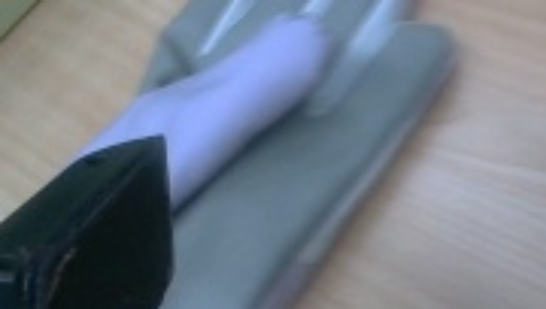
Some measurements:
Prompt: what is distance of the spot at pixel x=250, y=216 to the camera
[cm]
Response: I'd estimate 21.3 centimetres.

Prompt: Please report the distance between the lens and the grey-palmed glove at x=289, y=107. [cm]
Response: It's about 21.2 centimetres away.

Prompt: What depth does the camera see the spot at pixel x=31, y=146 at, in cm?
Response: The camera is 30.0 centimetres from the spot at pixel x=31, y=146.

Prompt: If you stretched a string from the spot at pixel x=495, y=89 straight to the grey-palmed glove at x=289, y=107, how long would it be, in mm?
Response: Around 82 millimetres.

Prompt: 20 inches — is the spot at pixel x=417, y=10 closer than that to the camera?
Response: Yep.

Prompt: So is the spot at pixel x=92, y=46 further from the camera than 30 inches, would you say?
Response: Nope.

